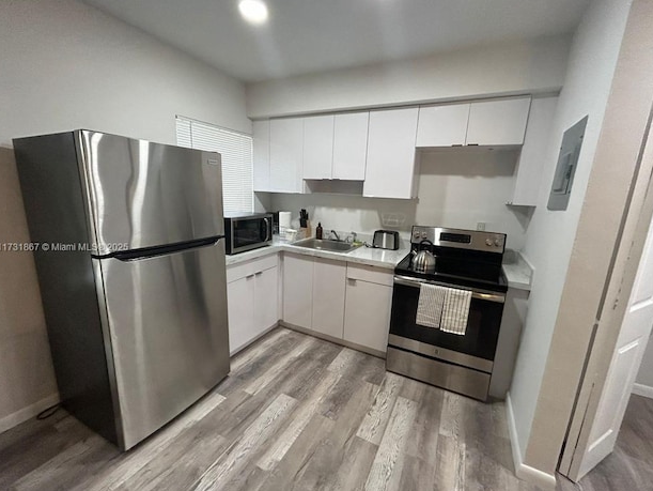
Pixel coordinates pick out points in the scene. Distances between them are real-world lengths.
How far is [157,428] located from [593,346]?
2.34 m

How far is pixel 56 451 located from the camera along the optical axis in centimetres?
152

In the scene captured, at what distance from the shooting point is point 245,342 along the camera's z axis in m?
2.44

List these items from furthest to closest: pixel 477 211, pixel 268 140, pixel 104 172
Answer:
1. pixel 268 140
2. pixel 477 211
3. pixel 104 172

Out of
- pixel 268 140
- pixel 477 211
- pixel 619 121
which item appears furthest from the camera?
pixel 268 140

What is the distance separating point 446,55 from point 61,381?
3437 mm

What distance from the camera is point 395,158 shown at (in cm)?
239

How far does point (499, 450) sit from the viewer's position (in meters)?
1.58

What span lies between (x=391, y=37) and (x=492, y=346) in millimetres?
2238

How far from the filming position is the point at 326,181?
122 inches

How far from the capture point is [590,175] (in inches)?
43.4

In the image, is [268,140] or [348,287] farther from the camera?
[268,140]

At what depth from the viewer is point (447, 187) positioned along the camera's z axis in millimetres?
2532

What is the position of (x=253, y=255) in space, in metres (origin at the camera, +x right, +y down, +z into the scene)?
(-0.62, 0.08, 2.34)

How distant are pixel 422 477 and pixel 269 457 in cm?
83

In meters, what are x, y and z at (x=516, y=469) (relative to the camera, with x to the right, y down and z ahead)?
(1.03, 1.20, 1.44)

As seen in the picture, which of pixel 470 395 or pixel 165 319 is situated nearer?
pixel 165 319

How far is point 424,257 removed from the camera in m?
2.07

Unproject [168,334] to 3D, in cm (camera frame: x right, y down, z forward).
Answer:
(-91, 51, 160)

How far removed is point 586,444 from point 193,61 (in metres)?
3.68

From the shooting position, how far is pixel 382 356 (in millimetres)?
2452

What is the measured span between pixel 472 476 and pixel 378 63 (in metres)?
2.88
